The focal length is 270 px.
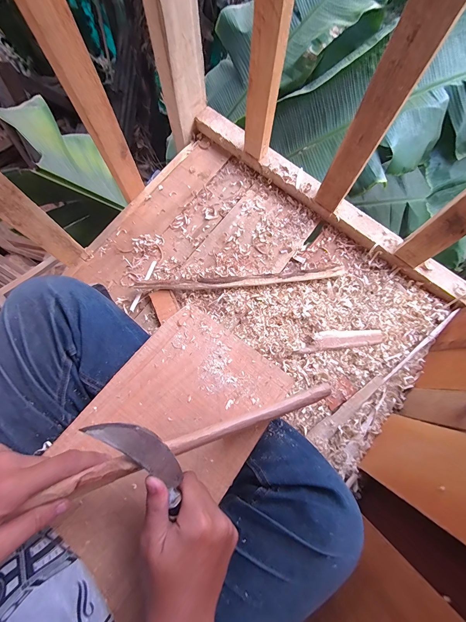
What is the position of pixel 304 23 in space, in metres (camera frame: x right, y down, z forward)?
(0.267, -1.081, 1.020)

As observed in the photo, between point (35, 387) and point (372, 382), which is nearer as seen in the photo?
point (35, 387)

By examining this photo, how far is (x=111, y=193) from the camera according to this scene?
1.006 meters

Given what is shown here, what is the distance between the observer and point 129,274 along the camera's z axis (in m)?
0.593

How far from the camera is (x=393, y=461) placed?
0.416 m

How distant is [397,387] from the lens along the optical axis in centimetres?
51.8

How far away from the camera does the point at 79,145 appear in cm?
94.2

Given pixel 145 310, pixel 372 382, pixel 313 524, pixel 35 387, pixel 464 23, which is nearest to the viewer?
pixel 313 524

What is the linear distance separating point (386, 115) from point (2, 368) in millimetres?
612

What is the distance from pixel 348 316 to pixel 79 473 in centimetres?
51.4

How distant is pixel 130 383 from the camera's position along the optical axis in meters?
0.358

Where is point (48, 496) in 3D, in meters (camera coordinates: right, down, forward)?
(-0.144, 0.144, 0.211)

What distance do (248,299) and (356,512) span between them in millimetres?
380

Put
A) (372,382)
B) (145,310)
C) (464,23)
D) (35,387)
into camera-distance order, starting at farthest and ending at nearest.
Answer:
(464,23) > (145,310) > (372,382) > (35,387)

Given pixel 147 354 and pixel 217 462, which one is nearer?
pixel 217 462

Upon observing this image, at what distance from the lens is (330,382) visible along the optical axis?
52.0 cm

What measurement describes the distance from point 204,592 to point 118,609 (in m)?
0.132

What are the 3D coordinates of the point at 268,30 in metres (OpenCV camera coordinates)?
(0.050, -0.402, 0.388)

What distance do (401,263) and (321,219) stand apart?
19.2 cm

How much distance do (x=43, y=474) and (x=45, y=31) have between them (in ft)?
1.632

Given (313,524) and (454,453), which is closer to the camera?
(313,524)

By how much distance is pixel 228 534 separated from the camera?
24.1cm

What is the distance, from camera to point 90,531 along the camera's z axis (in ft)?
0.985
